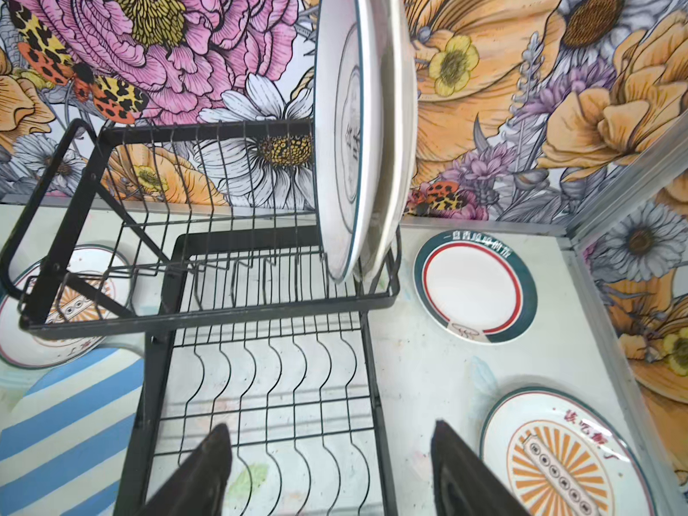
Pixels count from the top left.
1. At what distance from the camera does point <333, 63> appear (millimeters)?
234 mm.
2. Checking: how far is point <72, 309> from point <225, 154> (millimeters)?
338 mm.
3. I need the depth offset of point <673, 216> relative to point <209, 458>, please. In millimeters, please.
385 mm.
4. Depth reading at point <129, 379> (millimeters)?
389 mm.
